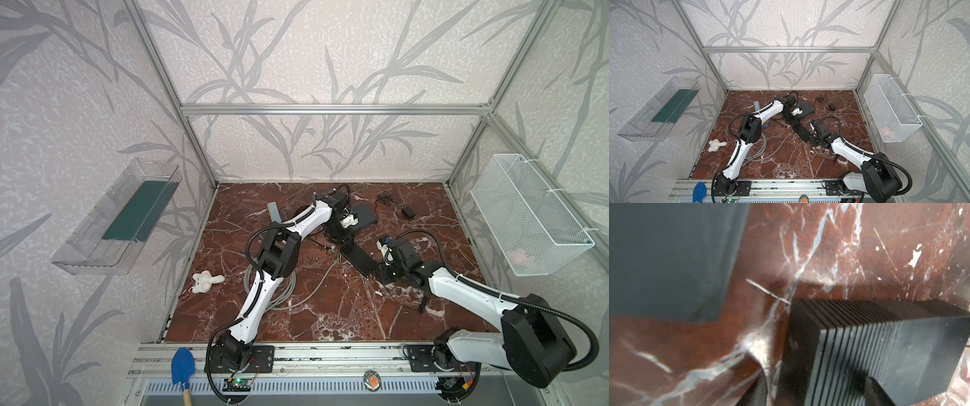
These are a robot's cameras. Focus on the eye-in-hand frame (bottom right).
(1) How far left/right must the TCP travel to sit in line with the flat dark grey box at (637, 203)?
Solution: Best guess: 3.6 centimeters left.
(2) on the wrist cam picture how far up or down is the flat dark grey box at (637, 203) from where the fingers aim
Solution: Just 8.4 centimeters up.
